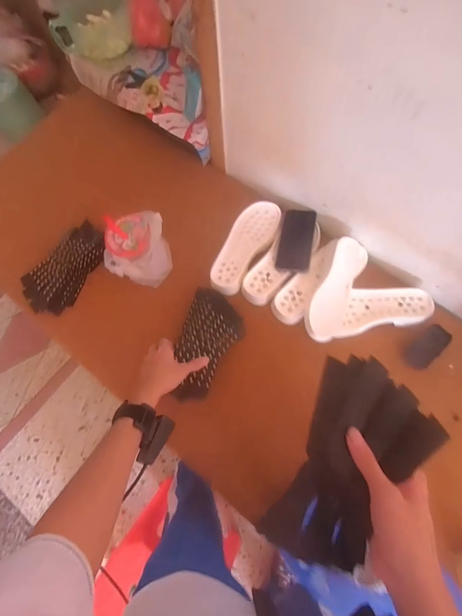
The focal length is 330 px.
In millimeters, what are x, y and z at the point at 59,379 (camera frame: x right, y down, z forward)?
(-763, 320, 1457)

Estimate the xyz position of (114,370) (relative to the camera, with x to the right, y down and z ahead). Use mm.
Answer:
(-306, 165, 865)

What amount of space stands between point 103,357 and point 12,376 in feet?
3.04

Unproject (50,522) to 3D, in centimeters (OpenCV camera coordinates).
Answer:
(-18.9, 22.4, 34.3)

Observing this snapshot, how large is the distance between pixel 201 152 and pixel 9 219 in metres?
0.66

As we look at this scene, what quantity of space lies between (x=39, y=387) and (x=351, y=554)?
1.49 m

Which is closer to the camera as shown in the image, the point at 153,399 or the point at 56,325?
the point at 153,399

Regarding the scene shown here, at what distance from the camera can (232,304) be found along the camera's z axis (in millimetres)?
767

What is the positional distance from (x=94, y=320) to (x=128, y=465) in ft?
1.62

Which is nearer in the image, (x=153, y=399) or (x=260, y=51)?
(x=153, y=399)

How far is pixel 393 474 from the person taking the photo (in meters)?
0.31

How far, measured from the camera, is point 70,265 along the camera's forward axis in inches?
30.46

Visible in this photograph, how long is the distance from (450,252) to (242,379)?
19.84 inches

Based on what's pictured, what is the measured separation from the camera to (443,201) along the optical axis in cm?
60.4

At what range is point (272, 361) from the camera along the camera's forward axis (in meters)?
0.75

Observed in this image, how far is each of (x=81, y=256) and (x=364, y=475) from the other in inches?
28.91

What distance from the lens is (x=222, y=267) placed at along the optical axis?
0.76 meters

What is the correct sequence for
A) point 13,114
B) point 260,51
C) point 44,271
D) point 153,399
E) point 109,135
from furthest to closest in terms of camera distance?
point 13,114
point 109,135
point 44,271
point 260,51
point 153,399

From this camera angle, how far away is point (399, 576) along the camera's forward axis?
0.28 m

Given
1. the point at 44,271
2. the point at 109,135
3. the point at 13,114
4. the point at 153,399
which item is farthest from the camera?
the point at 13,114

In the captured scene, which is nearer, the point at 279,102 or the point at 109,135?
the point at 279,102

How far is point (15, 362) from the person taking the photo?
62.41 inches

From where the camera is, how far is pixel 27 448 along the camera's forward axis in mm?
1384
